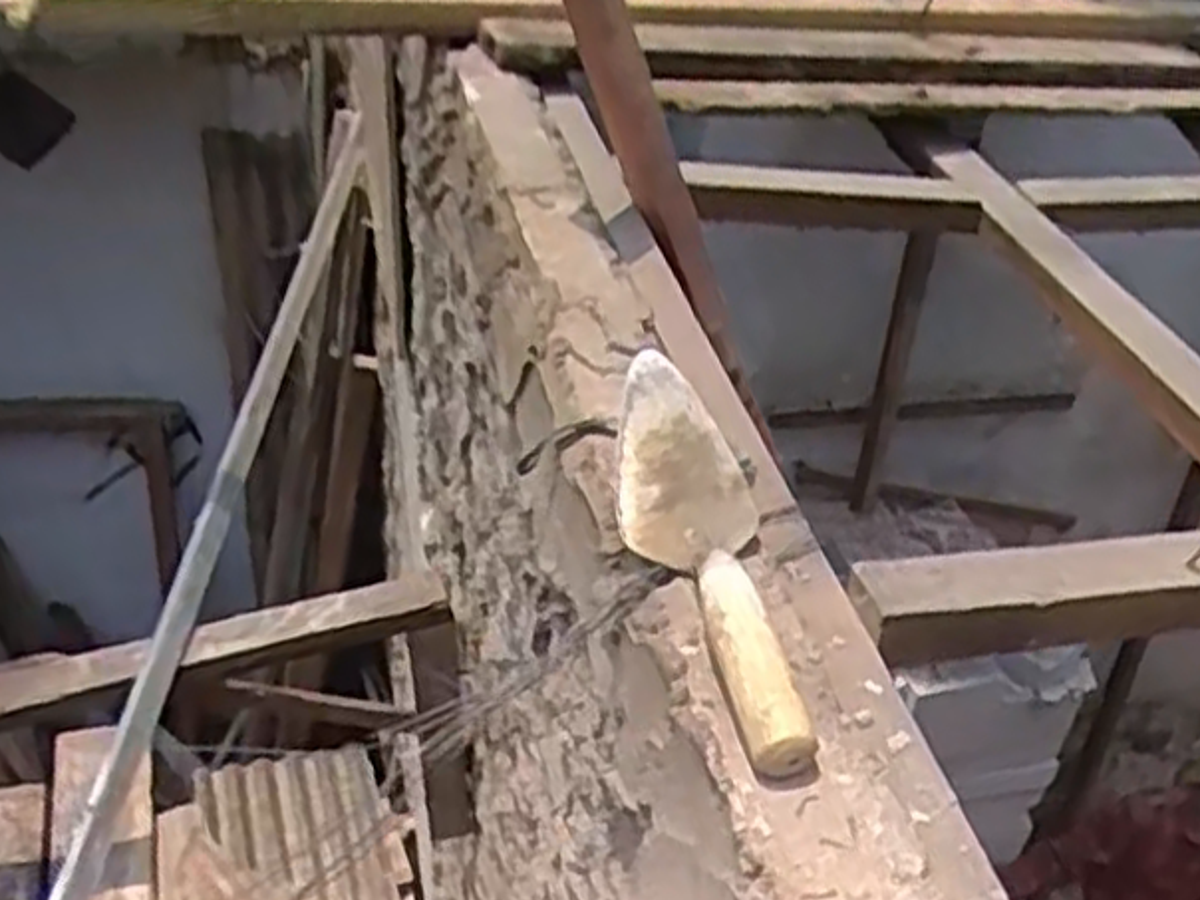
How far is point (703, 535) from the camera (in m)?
0.735
